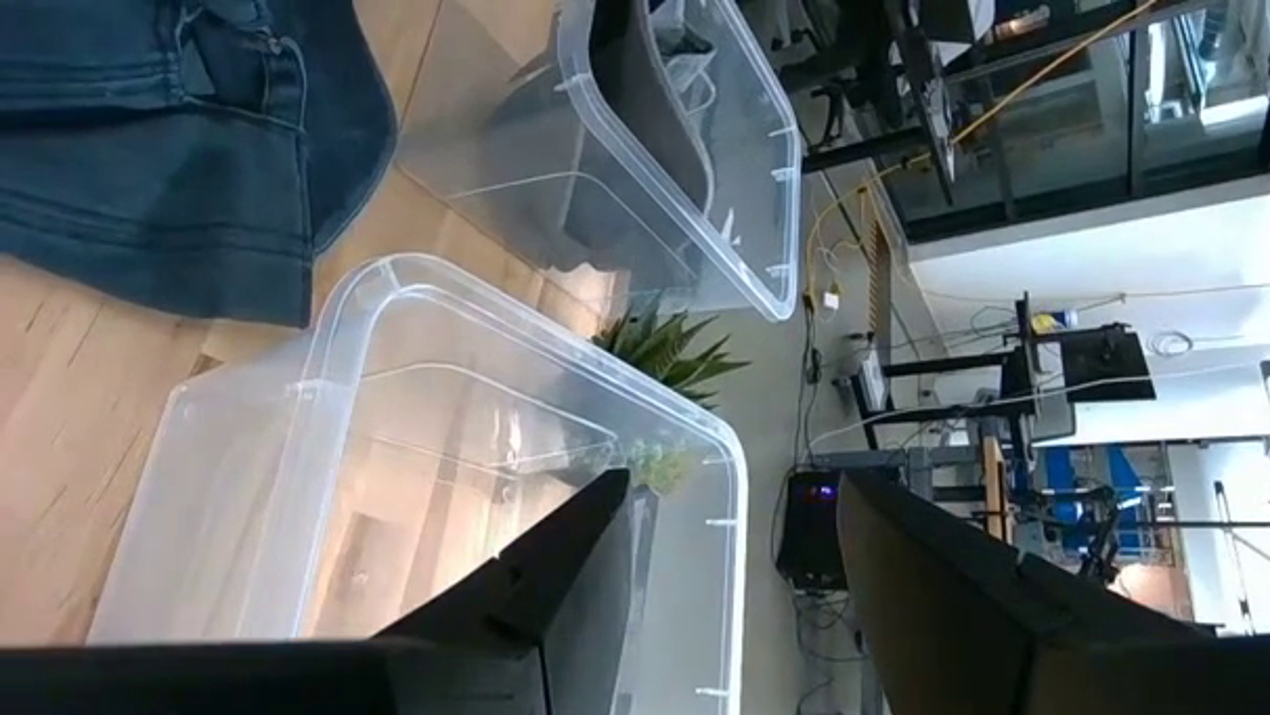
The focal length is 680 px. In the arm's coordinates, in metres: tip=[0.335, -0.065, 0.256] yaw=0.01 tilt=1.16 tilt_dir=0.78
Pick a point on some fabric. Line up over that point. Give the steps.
Fabric: at (198, 116)
Going straight down, the gripper lands at: (307, 534)
Offset right in the picture ≈ -0.010 m
Offset up in the picture ≈ 0.175 m
Picture right, in the arm's axes = (cos(yaw), sin(yaw)) = (cos(0.01), sin(0.01)) = (1.000, 0.010)
Picture up, in the arm's axes = (-sin(yaw), cos(yaw)) = (-0.010, 1.000)
Move = offset right × picture right + offset up × picture up = -0.010 × (1.000, 0.010) + 0.175 × (-0.010, 1.000) = (-0.012, 0.175) m
Goal = tip + move = (0.335, -0.065) + (-0.012, 0.175) = (0.323, 0.110) m
Length of the move = √((-0.012)² + 0.175²) = 0.175 m
Lined up already (within 0.02 m)? 0.175 ≥ 0.02, so no
